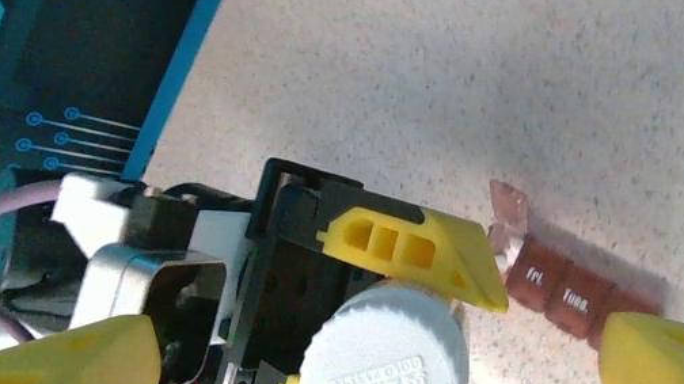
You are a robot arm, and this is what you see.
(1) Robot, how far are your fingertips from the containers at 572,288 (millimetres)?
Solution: Around 264 mm.
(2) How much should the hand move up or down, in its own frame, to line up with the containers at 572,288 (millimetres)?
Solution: 148 mm down.
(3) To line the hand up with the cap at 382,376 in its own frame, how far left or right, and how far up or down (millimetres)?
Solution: 1 mm right, then 35 mm down.
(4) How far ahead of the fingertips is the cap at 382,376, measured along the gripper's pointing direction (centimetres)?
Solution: Around 2.2 cm.
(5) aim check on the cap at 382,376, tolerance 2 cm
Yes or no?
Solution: No.
